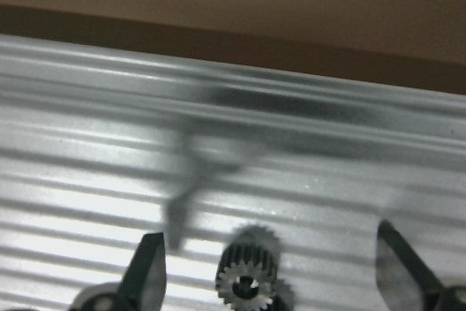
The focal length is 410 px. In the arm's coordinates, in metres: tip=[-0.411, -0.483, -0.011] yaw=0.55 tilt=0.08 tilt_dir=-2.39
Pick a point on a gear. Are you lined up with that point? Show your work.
Gear: at (246, 276)
Where the gripper would land: (267, 246)
Offset right in the image ≈ -0.007 m
Offset up in the image ≈ -0.003 m
Image right, in the arm's axes = (cos(yaw), sin(yaw)) = (cos(0.55), sin(0.55)) = (0.853, 0.523)
Image up, in the arm's axes = (-sin(yaw), cos(yaw)) = (-0.523, 0.853)
Move = offset right × image right + offset up × image up = -0.007 × (0.853, 0.523) + (-0.003) × (-0.523, 0.853) = (-0.004, -0.006) m
New position = tip + move = (-0.411, -0.483) + (-0.004, -0.006) = (-0.415, -0.489) m
Distance to move = √((-0.004)² + (-0.006)²) = 0.007 m
Lined up (within 0.02 m)? 0.007 < 0.02, so yes
